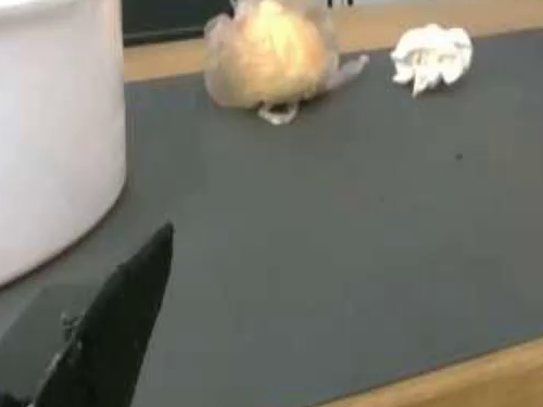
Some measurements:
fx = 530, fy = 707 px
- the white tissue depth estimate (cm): 40.9
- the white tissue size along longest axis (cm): 6.1
